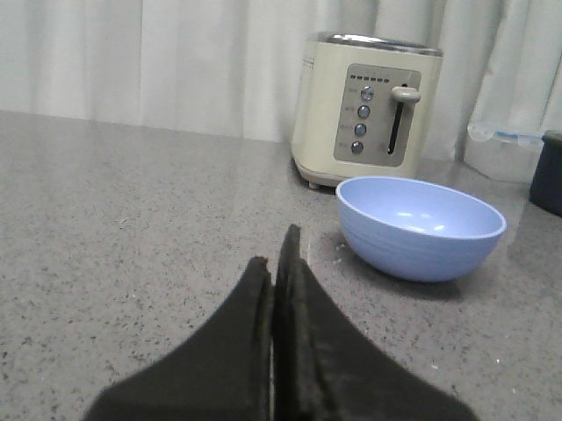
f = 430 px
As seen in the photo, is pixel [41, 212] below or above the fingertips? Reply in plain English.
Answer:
Pixel [41, 212] appears above the fingertips in the photo.
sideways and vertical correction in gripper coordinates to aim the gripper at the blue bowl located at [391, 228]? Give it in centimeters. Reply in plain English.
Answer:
To line the gripper up with the blue bowl located at [391, 228] in its own frame, it should move 8.0 cm right and 5.9 cm down.
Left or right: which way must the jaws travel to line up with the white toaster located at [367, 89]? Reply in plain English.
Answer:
To bring the tool in line with the white toaster located at [367, 89], nudge it right.
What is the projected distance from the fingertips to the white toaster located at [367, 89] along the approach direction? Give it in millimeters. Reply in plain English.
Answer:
To be level with the white toaster located at [367, 89], the gripper must still advance 389 mm.
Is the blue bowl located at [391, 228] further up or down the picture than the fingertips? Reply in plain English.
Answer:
The blue bowl located at [391, 228] is further up in the picture.
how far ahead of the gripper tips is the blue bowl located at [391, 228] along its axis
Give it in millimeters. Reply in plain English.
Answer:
The forward distance from the fingertips along the approach axis to the blue bowl located at [391, 228] is 179 mm.
